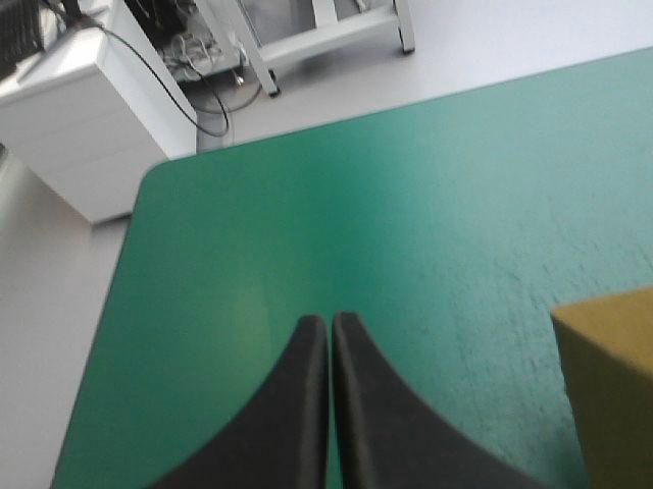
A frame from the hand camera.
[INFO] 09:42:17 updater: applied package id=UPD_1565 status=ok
**Determine the distance from the white drawer cabinet @ x=92, y=123 to the spot at x=442, y=33. I need it in mm. Answer in JSON.**
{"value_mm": 1259}

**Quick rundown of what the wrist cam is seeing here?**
The gripper's two dark fingers point out over a green work surface that's mostly clear. A brownish-yellow block-like object sits at the right edge. Behind the surface there's a pale floor with a white cabinet-like unit, some cables and a white metal frame.

**Who is nearer to the camera, the spot at x=57, y=181 or the spot at x=197, y=124? Answer in JSON.**
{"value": "spot at x=57, y=181"}

**what is distance of the white drawer cabinet @ x=92, y=123 to the camera
I need it in mm. Answer in JSON.**
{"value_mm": 1502}

**How far is the spot at x=190, y=359 from the spot at x=174, y=283 (mm)? Answer in JSON.**
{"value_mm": 90}

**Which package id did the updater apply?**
UPD_1565

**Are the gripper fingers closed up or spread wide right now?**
They're nearly closed, with just a thin gap between the tips.

